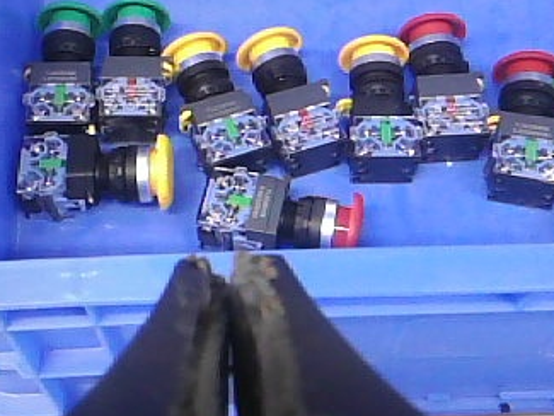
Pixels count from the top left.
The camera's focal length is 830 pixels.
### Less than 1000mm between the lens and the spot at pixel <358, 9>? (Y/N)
Y

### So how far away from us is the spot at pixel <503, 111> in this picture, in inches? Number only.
17.2

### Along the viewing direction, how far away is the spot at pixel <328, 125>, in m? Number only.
0.428

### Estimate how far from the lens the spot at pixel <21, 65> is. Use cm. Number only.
43.5

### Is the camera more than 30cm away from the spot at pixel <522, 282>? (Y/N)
N

